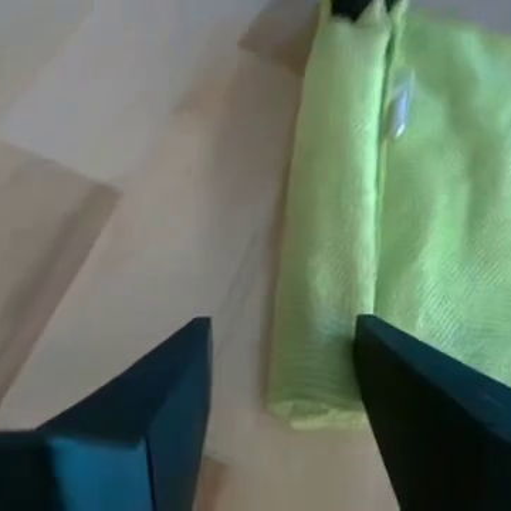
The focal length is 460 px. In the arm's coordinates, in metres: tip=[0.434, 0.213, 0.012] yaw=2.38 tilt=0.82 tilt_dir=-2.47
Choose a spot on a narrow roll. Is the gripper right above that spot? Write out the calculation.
Narrow roll: at (330, 243)
Spot straight below the gripper: (284, 336)
Gap right in the image ≈ 0.012 m
Gap up in the image ≈ 0.022 m
Image right, in the arm's axes = (cos(yaw), sin(yaw)) = (cos(2.38), sin(2.38)) = (-0.724, 0.690)
Image up, in the arm's axes = (-sin(yaw), cos(yaw)) = (-0.690, -0.724)
Move = gap right * image right + gap up * image up = 0.012 * (-0.724, 0.690) + 0.022 * (-0.690, -0.724) = (-0.024, -0.008) m
New position = tip + move = (0.434, 0.213) + (-0.024, -0.008) = (0.410, 0.205) m
Distance to move = sqrt((-0.024)^2 + (-0.008)^2) = 0.025 m
Lined up (within 0.02 m)? 0.025 >= 0.02, so no
